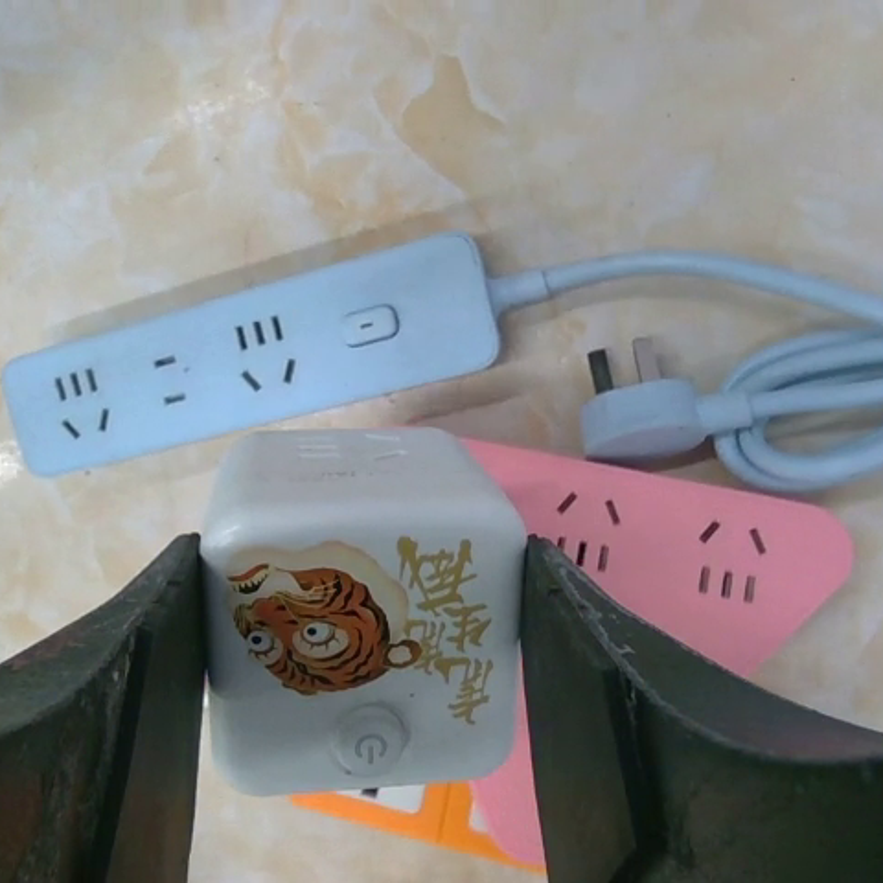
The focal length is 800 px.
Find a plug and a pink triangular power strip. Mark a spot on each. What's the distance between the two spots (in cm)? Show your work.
Plug: pixel (641, 424), depth ≈ 23.1 cm
Pink triangular power strip: pixel (718, 560), depth ≈ 22.9 cm
Gap in the image plane ≈ 4.5 cm
Depth gap = 23.1 − 22.9 = 0.2 cm
Total distance = √(gap in the image plane² + depth gap²) = √(4.5² + 0.2²) = 4.5 cm
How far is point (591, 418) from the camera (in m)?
0.240
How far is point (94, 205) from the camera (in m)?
0.292
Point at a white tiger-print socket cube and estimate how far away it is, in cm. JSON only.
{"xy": [365, 528], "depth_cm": 12.9}
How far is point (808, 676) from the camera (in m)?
0.263
